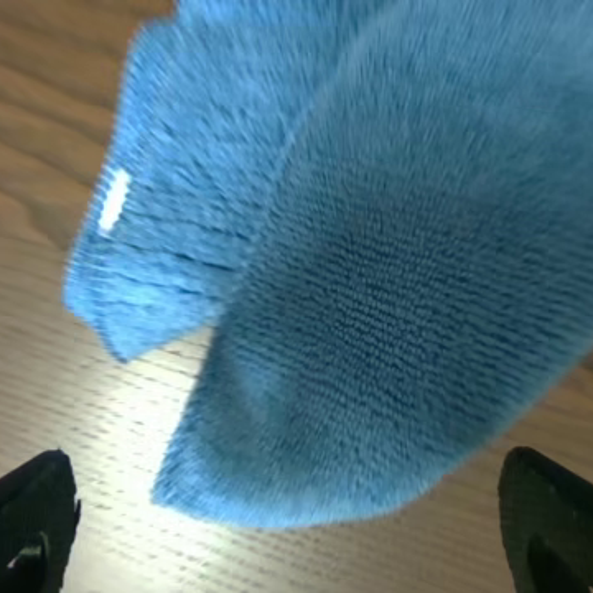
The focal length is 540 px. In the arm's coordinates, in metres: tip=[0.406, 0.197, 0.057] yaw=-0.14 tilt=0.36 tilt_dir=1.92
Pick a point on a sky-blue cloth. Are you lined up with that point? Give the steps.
Sky-blue cloth: at (440, 173)
Going straight down, the gripper lands at: (321, 385)
Offset right in the picture ~ 0.031 m
Offset up in the picture ~ 0.061 m
Picture right, in the arm's axes = (cos(yaw), sin(yaw)) = (cos(-0.14), sin(-0.14)) = (0.990, -0.140)
Picture up, in the arm's axes = (-sin(yaw), cos(yaw)) = (0.140, 0.990)
Move = offset right * picture right + offset up * picture up = 0.031 * (0.990, -0.140) + 0.061 * (0.140, 0.990) = (0.039, 0.056) m
Target = tip + move = (0.406, 0.197) + (0.039, 0.056) = (0.445, 0.253) m
Distance to move = sqrt(0.039**2 + 0.056**2) = 0.068 m
Lined up (within 0.02 m)? 0.068 >= 0.02, so no
